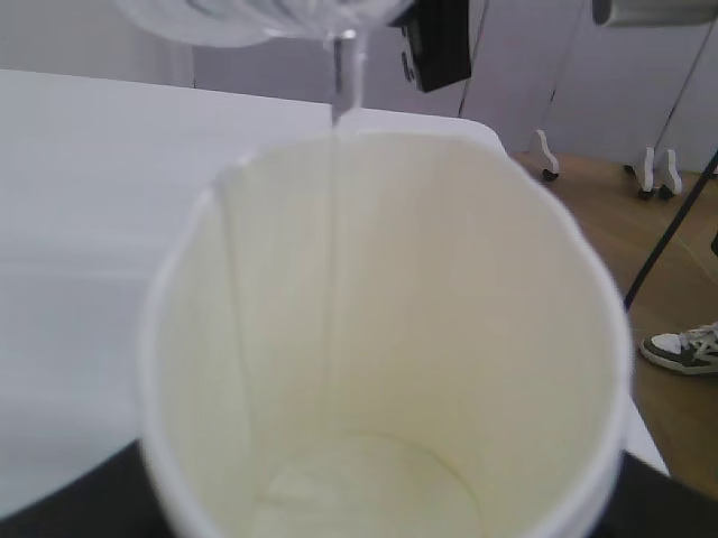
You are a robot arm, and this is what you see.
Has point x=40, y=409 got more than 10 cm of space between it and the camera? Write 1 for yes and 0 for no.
1

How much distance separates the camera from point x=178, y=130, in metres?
0.431 m

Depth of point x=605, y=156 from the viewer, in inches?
79.3 in

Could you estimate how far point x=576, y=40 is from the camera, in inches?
67.4 in

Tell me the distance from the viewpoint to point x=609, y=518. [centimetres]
6.3 cm

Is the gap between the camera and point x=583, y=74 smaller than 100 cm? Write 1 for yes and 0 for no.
0

